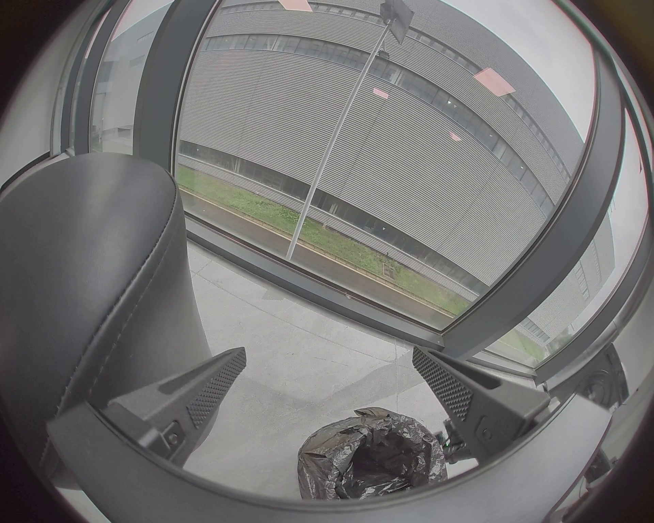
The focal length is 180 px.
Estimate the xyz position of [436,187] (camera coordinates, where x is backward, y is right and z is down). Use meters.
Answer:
(-0.422, 0.308, -0.208)

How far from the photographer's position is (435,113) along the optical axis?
1.046 feet

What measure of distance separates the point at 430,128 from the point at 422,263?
1.356 ft

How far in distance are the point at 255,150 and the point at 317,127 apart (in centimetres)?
20.2

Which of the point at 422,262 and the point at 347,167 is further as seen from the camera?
the point at 422,262

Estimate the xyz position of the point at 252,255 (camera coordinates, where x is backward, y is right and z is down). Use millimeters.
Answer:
(-630, -279, -24)

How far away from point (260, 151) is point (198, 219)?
0.416 m

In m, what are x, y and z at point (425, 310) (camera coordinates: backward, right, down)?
(-0.656, 0.408, 0.200)

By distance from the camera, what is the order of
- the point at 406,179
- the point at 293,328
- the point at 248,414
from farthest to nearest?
the point at 293,328 → the point at 406,179 → the point at 248,414

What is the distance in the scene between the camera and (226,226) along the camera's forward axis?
25.07 inches

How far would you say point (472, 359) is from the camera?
67.4cm

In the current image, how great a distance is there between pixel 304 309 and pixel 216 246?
401 mm

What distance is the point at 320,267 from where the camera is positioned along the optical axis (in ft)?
2.120

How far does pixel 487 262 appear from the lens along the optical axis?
0.492m

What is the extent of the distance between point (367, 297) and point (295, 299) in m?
0.278

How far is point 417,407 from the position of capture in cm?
45.0

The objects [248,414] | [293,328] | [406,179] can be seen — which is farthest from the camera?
[293,328]

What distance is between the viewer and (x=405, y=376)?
0.533m

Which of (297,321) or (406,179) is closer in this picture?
(406,179)

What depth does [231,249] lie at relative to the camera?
609 mm

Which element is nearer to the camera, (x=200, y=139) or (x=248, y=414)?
(x=248, y=414)

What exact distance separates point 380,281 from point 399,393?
1.298 ft

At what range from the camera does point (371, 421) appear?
22.4 cm
